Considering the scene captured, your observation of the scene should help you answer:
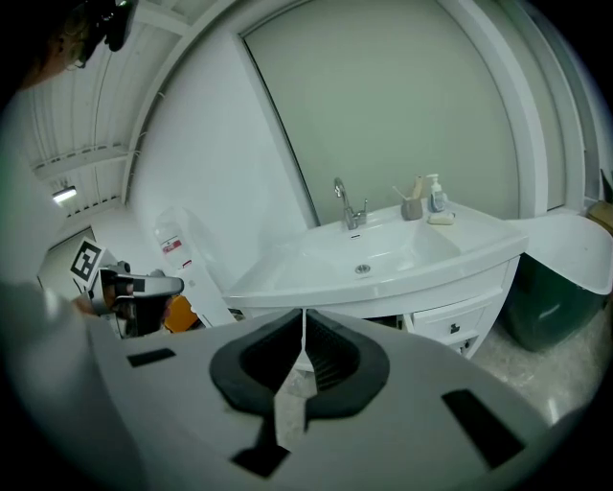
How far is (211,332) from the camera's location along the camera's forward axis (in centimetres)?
6.0

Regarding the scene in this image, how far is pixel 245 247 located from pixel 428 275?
110.8cm

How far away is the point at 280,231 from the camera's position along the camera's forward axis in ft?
2.98

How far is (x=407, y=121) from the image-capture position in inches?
21.83

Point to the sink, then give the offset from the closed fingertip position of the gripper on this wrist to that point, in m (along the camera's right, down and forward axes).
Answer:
(383, 254), offset (0.360, 0.011, 0.512)

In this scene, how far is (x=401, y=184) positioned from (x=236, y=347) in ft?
3.10

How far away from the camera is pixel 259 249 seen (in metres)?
1.04

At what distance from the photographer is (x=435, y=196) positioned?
19.41 inches

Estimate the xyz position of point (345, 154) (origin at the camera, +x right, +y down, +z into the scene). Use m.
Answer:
(0.219, -0.492, 0.743)

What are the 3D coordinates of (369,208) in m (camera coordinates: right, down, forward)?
(0.376, -0.194, 0.823)

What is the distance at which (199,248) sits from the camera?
132.6 cm

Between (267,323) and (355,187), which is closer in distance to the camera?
(267,323)

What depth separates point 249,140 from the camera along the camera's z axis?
28.49 inches

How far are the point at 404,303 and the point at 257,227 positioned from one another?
911mm

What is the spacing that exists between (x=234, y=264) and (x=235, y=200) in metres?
0.59

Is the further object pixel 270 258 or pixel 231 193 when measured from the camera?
pixel 231 193

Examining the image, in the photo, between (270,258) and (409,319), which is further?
(270,258)

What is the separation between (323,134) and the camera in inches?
28.76
